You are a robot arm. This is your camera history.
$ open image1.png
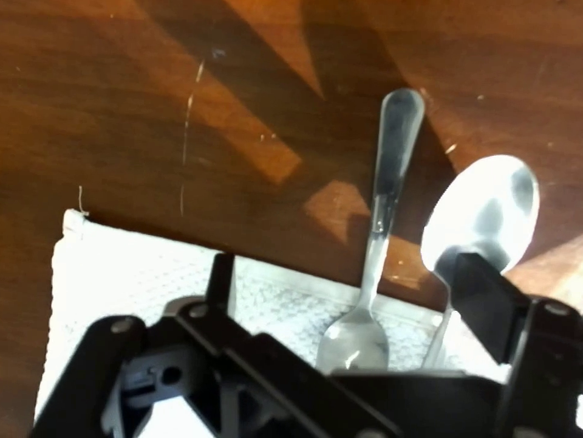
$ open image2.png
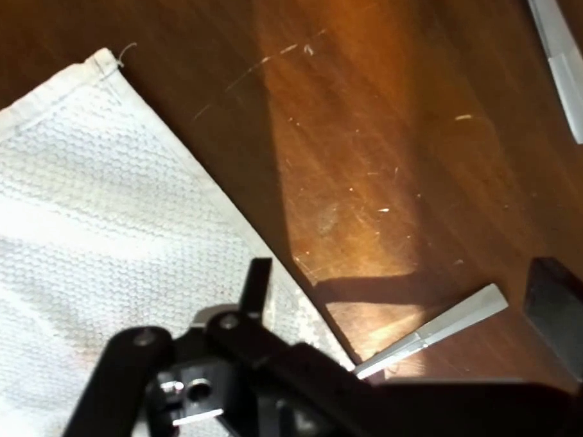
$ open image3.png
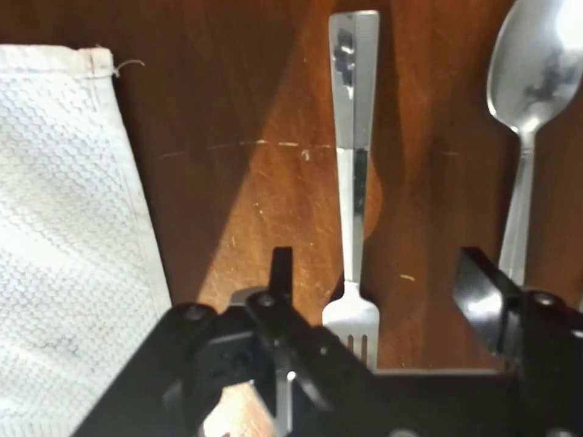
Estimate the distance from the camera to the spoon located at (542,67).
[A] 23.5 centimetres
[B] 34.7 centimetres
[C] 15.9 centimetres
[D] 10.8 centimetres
[C] 15.9 centimetres
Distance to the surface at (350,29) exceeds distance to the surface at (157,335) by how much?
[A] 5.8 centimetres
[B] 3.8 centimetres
[A] 5.8 centimetres
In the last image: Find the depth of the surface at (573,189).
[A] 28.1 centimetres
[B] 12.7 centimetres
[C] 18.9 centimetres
[C] 18.9 centimetres
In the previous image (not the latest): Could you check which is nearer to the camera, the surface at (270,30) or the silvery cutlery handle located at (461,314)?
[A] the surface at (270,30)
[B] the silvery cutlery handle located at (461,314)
[A] the surface at (270,30)
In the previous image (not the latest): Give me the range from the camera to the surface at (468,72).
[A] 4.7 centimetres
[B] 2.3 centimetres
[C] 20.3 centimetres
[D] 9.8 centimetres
[C] 20.3 centimetres
